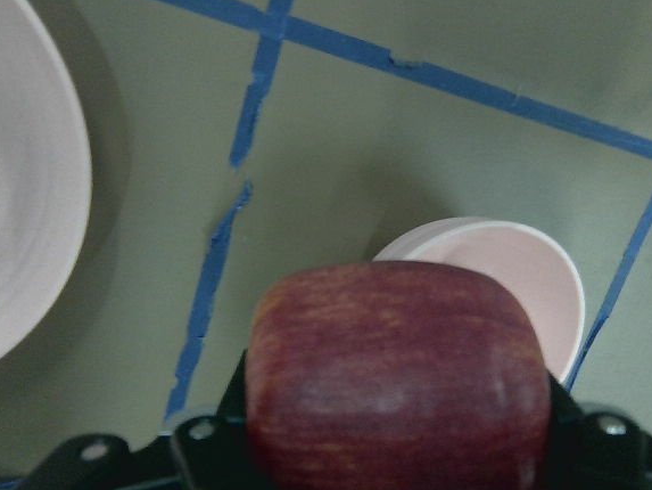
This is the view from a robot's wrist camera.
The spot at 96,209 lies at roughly 234 millimeters from the camera.
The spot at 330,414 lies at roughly 113 millimeters from the camera.
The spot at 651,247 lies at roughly 321 millimeters from the camera.
